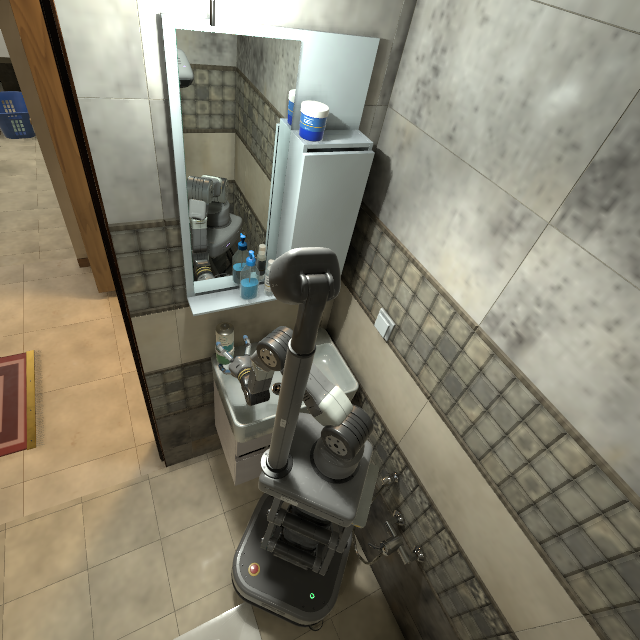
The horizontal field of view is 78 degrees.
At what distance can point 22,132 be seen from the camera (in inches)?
158.27

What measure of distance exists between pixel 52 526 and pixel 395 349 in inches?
69.23

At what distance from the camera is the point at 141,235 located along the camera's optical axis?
1.069 metres

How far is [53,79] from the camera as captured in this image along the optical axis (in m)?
1.814

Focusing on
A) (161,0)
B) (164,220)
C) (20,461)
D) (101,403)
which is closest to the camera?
(161,0)

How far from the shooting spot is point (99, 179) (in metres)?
0.925

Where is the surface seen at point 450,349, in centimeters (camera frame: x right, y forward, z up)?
(36.3, 109.5, -8.2)

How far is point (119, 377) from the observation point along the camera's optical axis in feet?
7.775

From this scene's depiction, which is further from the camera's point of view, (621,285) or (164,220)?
(164,220)

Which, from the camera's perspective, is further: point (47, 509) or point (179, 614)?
point (47, 509)

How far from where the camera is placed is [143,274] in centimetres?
116.3

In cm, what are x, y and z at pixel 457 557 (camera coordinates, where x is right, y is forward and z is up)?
(44.2, 126.4, -76.4)

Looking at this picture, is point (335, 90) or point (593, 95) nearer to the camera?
point (593, 95)

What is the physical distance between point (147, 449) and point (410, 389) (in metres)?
1.532

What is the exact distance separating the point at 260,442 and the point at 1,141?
4.442 m

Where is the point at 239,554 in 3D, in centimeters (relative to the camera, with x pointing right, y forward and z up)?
(-33.4, 163.4, -97.4)

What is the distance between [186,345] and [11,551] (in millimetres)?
1260

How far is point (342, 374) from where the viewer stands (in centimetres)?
164.5

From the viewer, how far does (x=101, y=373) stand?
2.367m

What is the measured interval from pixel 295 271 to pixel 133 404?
203.3cm

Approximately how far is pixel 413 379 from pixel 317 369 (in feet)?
1.393

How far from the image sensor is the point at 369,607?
178.9 centimetres

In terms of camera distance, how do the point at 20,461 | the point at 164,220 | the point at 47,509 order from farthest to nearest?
1. the point at 20,461
2. the point at 47,509
3. the point at 164,220
